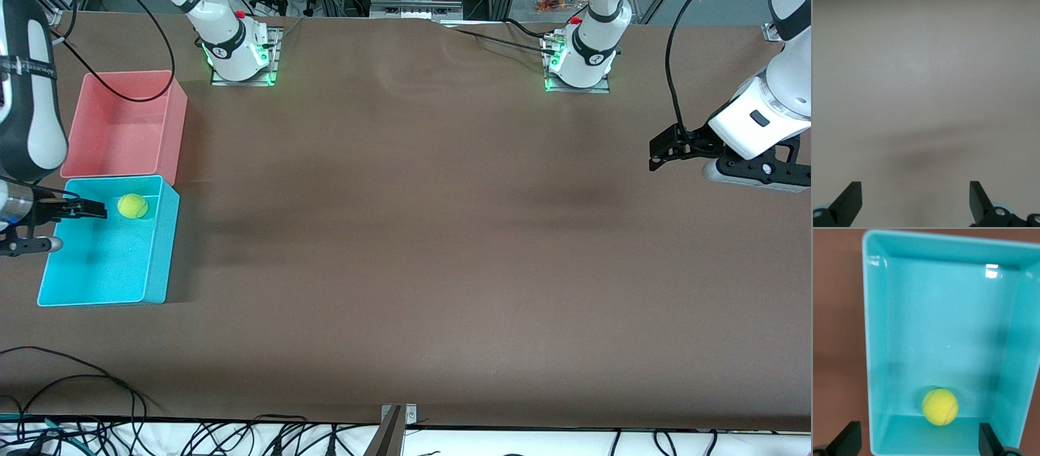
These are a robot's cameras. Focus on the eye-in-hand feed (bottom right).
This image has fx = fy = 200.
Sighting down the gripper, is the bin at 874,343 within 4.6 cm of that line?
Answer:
no
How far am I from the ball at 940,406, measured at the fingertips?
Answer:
18.2 cm
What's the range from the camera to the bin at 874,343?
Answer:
28.4 cm
